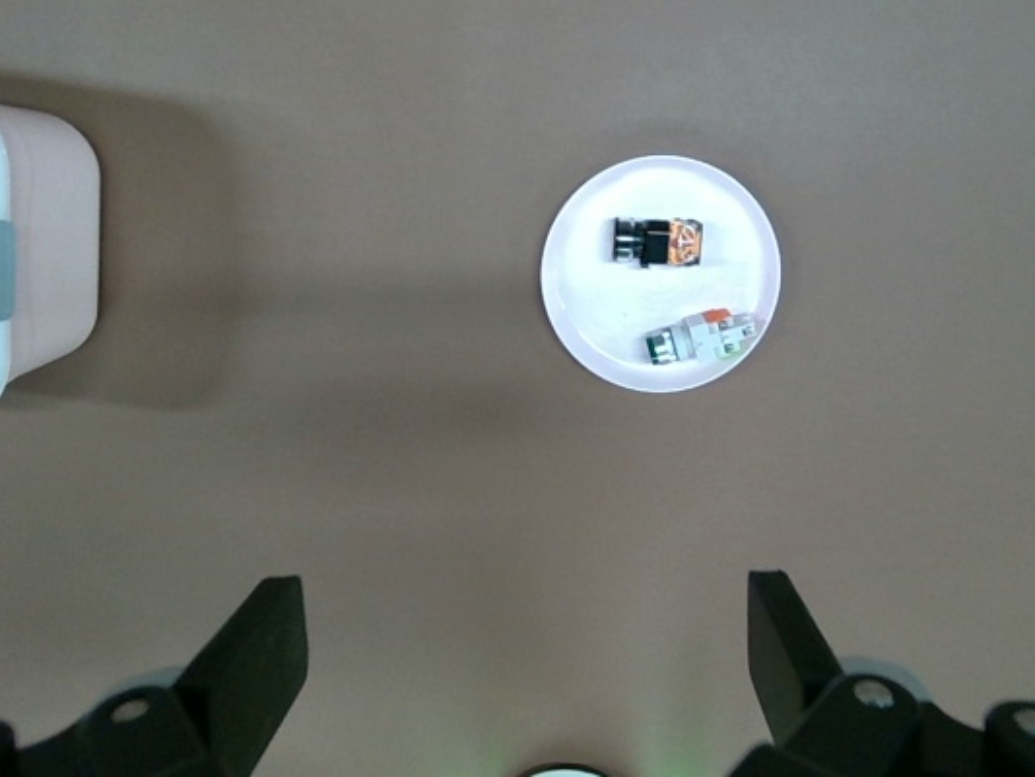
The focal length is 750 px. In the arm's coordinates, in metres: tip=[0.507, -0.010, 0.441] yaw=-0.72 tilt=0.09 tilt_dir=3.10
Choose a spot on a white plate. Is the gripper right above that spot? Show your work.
White plate: at (602, 302)
Spot straight below the gripper: (594, 294)
Offset right in the picture ≈ 0.007 m
Offset up in the picture ≈ -0.006 m
Picture right, in the arm's axes = (cos(yaw), sin(yaw)) = (cos(-0.72), sin(-0.72)) = (0.752, -0.659)
Picture up, in the arm's axes = (-sin(yaw), cos(yaw)) = (0.659, 0.752)
Move = offset right · picture right + offset up · picture up = 0.007 · (0.752, -0.659) + (-0.006) · (0.659, 0.752) = (0.001, -0.009) m
New position = tip + move = (0.507, -0.010) + (0.001, -0.009) = (0.508, -0.019) m
Distance to move = √(0.001² + (-0.009)²) = 0.009 m
Lined up (within 0.02 m)? 0.009 < 0.02, so yes
